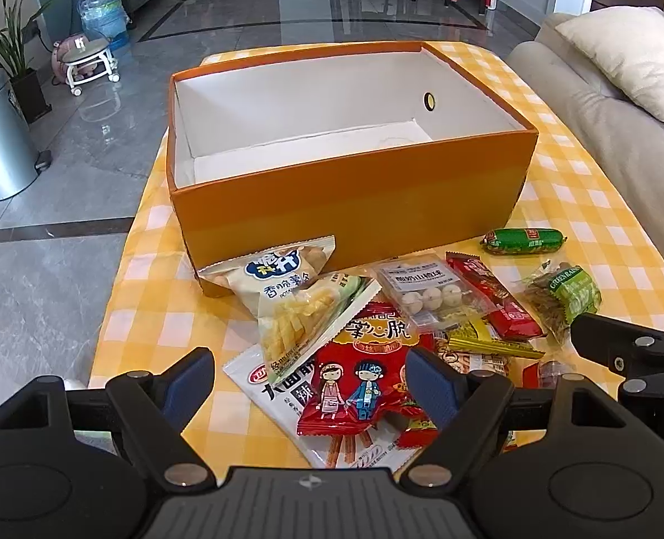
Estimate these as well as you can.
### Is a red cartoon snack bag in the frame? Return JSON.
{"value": true}

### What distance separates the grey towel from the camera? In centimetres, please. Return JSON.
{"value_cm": null}

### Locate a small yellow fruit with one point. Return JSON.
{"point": null}

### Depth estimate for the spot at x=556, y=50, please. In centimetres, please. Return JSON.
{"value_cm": 79.8}

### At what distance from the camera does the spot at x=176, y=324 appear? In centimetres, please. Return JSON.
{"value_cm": 31.6}

